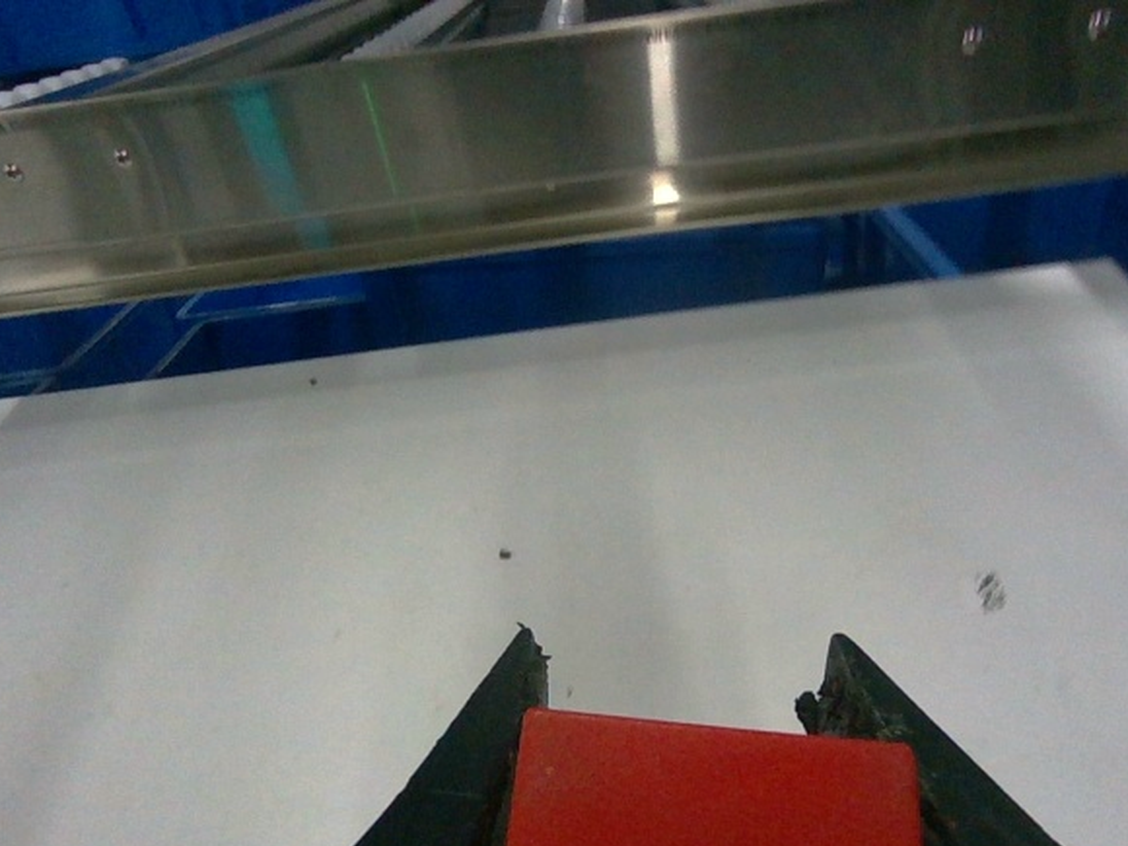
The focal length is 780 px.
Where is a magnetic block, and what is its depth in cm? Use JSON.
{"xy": [658, 827], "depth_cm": 6.3}
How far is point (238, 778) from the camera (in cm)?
31.7
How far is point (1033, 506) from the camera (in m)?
0.373
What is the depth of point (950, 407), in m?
0.428
